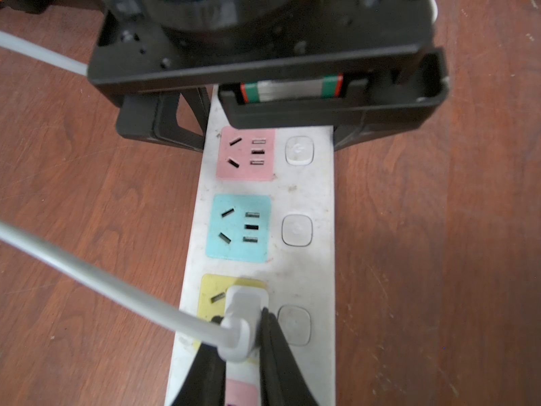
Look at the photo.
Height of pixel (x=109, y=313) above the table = 0mm
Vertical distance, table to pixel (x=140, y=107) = 70mm
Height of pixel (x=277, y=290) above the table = 31mm
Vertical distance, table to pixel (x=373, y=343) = 0mm
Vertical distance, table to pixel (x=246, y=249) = 32mm
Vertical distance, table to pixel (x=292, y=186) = 32mm
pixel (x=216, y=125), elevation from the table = 33mm
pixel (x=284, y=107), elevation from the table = 79mm
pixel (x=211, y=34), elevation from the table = 105mm
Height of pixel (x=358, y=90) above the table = 85mm
